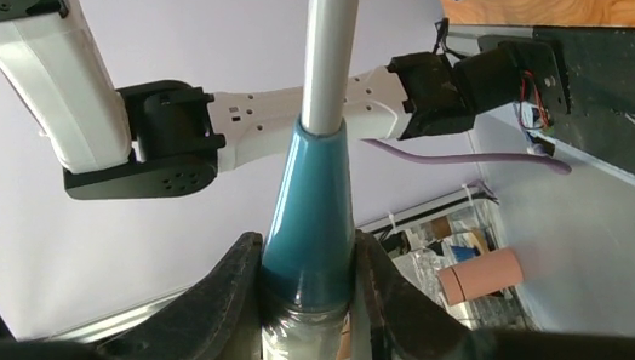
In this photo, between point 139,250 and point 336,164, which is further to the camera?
point 139,250

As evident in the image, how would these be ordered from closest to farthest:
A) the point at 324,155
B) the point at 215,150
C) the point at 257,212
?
the point at 324,155, the point at 215,150, the point at 257,212

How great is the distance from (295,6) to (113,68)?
1.044 feet

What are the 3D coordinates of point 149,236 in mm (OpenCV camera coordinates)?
(-302, 102, 932)

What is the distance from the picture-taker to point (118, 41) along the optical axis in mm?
835

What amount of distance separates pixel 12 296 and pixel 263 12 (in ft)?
2.278

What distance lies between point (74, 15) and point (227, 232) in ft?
2.212

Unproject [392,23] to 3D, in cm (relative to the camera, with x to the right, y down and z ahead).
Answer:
(12.2, -25.6, 84.5)

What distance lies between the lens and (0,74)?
819 mm

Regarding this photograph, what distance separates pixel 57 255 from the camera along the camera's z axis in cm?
93.2

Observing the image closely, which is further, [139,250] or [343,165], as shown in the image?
[139,250]

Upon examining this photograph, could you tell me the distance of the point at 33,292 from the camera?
3.129ft

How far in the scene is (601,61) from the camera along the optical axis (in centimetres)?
40.8

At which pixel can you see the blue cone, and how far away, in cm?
[307,263], 10.4 cm

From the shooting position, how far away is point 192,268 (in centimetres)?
95.8

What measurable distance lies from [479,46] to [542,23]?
177 mm

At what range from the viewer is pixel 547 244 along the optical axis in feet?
2.322

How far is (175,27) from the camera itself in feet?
2.726
